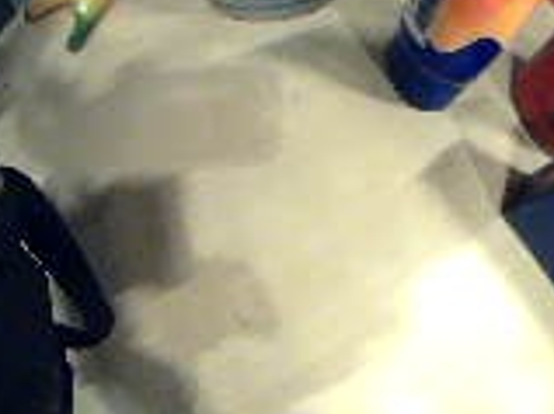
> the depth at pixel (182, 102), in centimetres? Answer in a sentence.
That's 8.9 centimetres.
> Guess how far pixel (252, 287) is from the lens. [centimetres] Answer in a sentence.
It's about 7.4 centimetres away.
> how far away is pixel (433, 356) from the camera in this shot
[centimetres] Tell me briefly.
About 6.3 centimetres from the camera.
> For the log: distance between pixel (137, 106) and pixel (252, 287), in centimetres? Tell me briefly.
7.3 centimetres
